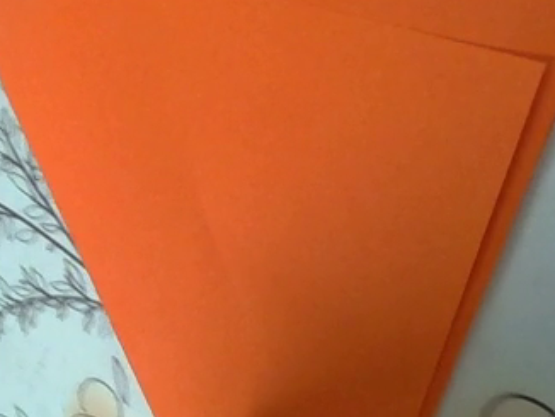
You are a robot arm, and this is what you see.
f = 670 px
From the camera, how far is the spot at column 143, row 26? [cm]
Around 9.2 centimeters.
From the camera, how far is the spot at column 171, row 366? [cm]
Around 9.7 centimeters.
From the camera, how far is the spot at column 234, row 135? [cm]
Around 8.7 centimeters.
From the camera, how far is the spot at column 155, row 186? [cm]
Around 9.4 centimeters.
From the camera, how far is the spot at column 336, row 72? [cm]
Around 8.0 centimeters.
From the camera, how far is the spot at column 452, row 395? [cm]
Around 8.0 centimeters.
